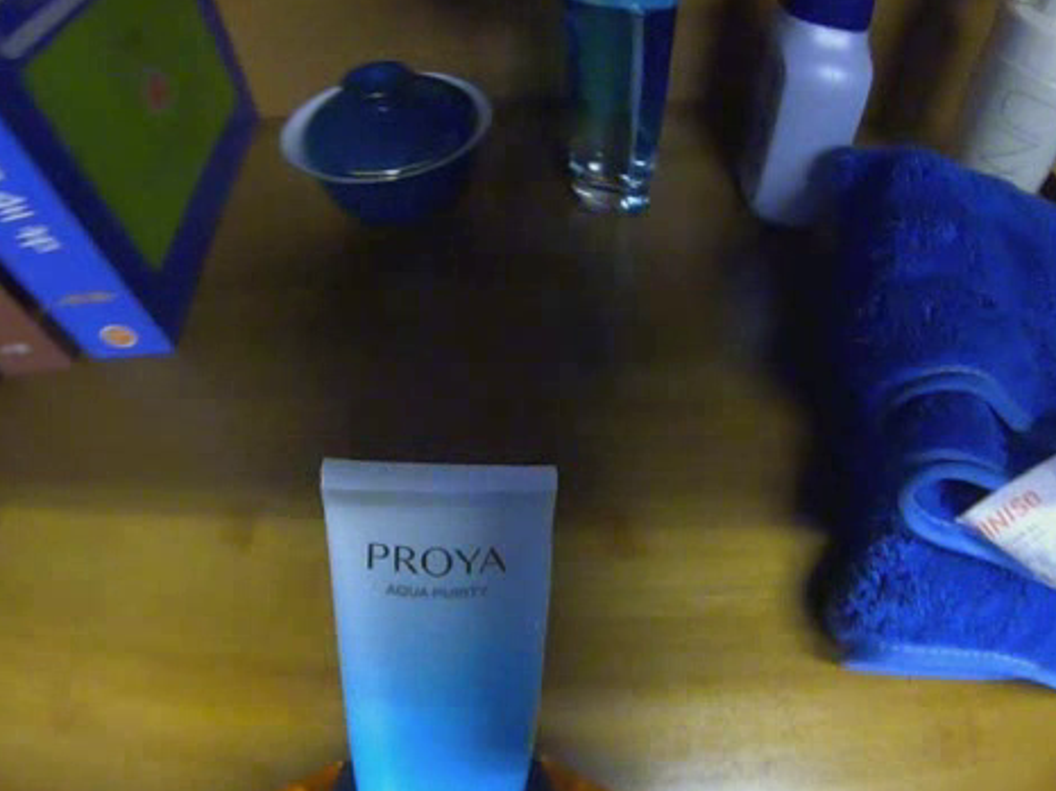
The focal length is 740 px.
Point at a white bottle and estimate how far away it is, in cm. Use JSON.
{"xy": [1023, 143], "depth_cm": 18.2}
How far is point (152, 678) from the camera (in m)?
0.204
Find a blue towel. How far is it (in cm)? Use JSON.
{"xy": [1041, 332], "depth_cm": 13.8}
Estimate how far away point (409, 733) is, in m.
0.114
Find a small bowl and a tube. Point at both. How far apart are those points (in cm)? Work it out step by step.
Small bowl: at (388, 200), depth ≈ 24.4 cm
Tube: at (438, 529), depth ≈ 10.5 cm
Gap in the image plane ≈ 12.3 cm
Depth gap = 24.4 - 10.5 = 13.9 cm
Total distance = √(gap in the image plane² + depth gap²) = √(12.3² + 13.9²) = 18.6 cm
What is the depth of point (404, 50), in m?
0.275
